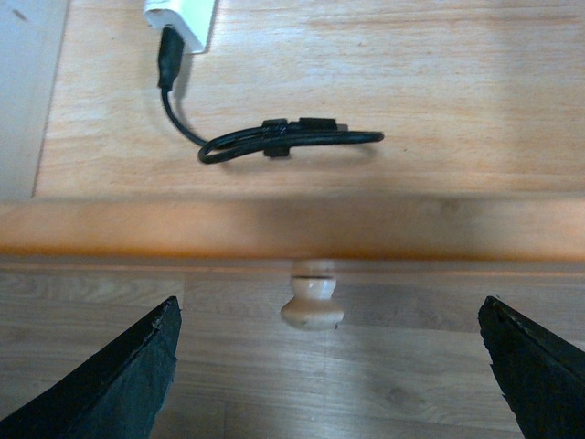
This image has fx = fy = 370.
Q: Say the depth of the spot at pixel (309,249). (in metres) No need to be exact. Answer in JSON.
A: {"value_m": 0.08}
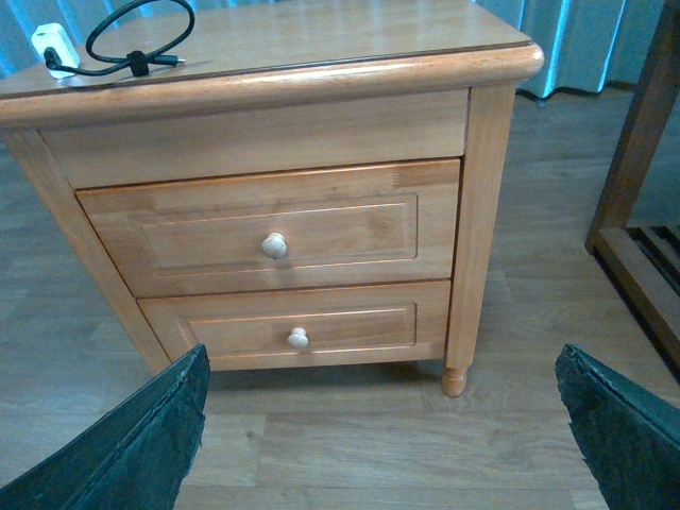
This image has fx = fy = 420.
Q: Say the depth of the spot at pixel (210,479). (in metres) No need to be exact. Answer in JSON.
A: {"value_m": 0.58}
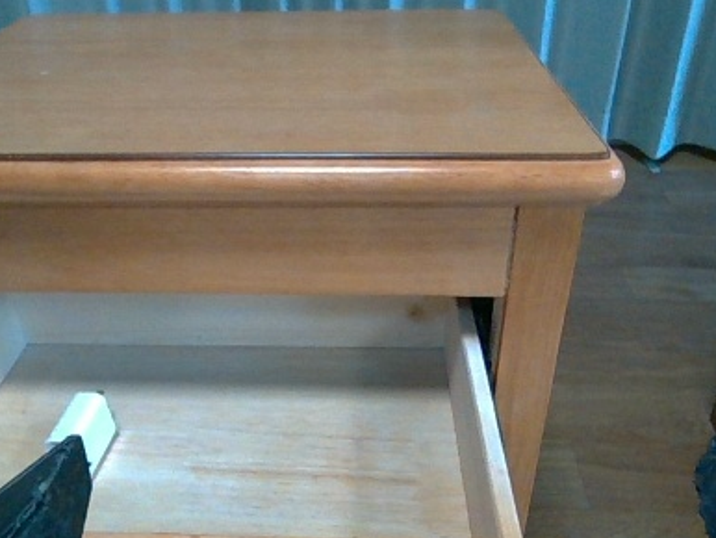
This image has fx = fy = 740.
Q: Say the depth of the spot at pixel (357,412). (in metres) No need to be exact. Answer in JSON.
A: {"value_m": 0.51}
